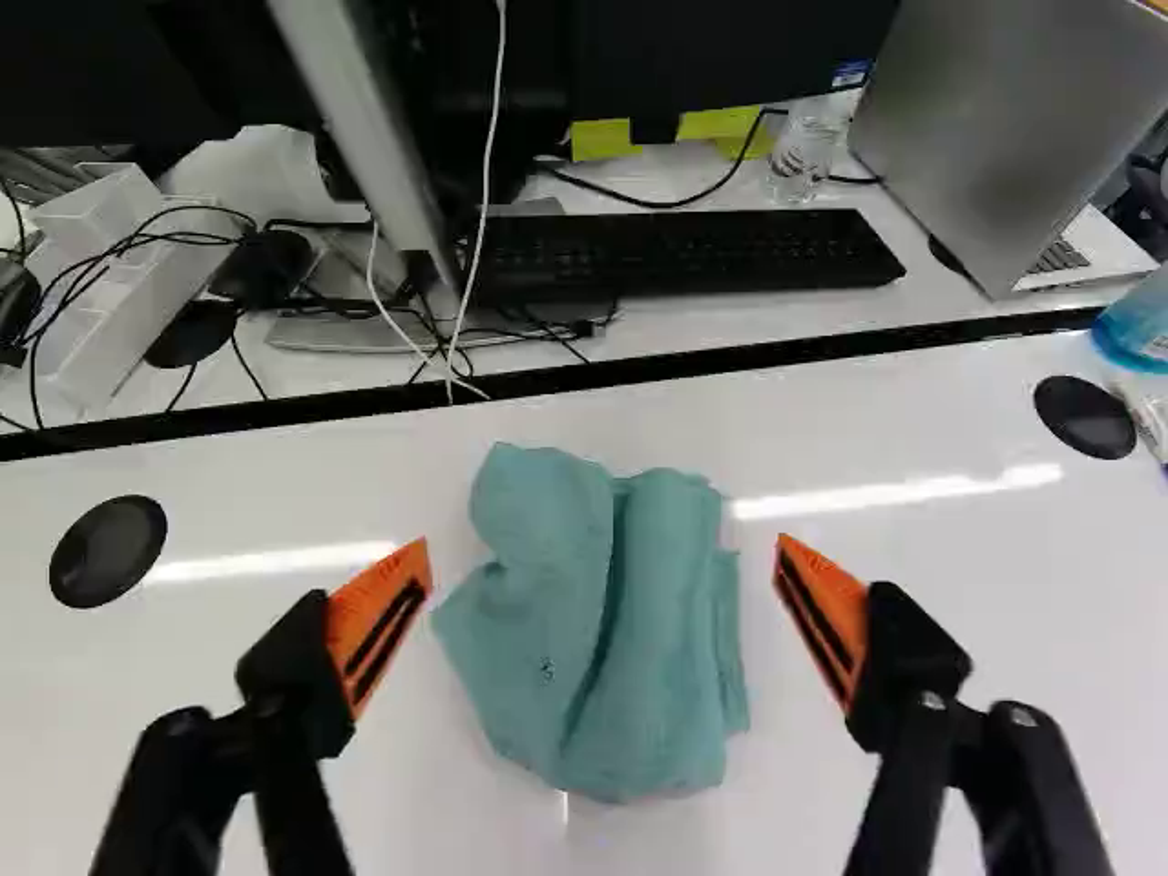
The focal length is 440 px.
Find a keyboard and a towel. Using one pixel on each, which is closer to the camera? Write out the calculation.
Keyboard: pixel (603, 256), depth ≈ 43.5 cm
Towel: pixel (590, 643), depth ≈ 26.7 cm
Depths: 26.7 < 43.5
Answer: towel
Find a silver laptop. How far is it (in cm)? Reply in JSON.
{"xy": [999, 110], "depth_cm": 38.4}
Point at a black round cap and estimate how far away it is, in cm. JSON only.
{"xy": [112, 546], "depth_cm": 32.6}
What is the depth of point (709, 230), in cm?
46.2
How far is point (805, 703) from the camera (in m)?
0.28
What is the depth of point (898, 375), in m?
0.41
